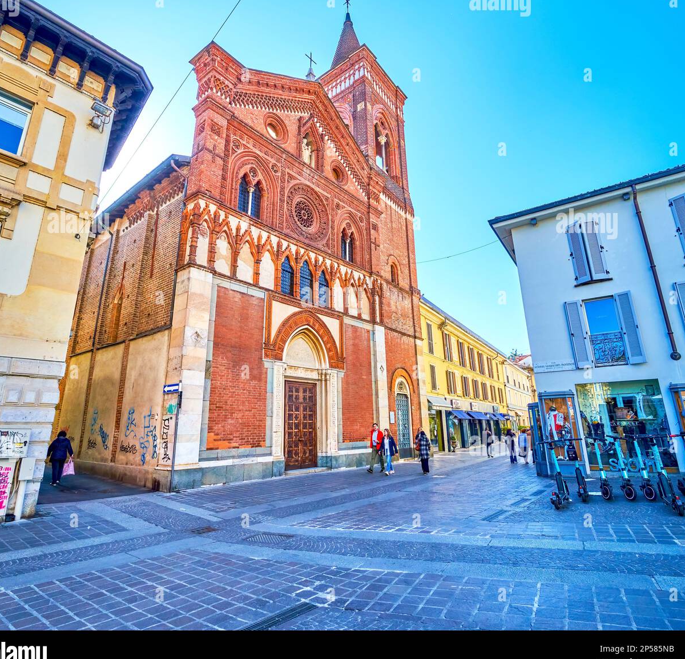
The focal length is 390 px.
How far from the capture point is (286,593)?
3.79 m

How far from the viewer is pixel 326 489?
10.8 m

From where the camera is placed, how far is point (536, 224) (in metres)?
14.4

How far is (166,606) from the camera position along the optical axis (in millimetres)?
3506

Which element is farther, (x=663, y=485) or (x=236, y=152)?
(x=236, y=152)

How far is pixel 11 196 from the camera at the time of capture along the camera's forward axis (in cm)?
780

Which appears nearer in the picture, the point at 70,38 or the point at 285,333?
the point at 70,38

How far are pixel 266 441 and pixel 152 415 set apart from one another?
3689 millimetres

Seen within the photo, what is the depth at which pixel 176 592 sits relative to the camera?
3844 millimetres

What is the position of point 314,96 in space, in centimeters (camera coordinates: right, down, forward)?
(-139, -1131, 1874)

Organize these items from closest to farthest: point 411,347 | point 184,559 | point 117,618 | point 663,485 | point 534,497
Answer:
point 117,618
point 184,559
point 663,485
point 534,497
point 411,347

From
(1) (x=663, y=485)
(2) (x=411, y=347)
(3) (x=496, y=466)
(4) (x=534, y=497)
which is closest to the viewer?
(1) (x=663, y=485)

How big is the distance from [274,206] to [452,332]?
1972 centimetres

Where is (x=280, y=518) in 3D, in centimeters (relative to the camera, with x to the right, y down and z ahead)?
(-117, 354, 731)

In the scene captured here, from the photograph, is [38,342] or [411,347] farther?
[411,347]

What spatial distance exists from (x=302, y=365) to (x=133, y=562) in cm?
1084

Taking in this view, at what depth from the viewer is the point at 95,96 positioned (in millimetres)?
9550

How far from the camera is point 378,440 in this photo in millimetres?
14706

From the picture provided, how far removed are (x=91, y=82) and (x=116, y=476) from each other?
455 inches

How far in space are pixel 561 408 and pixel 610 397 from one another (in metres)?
1.43

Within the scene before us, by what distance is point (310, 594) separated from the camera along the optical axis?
3749 mm

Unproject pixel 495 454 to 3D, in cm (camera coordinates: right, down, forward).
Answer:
(921, 750, 2389)

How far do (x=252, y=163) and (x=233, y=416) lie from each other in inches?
386
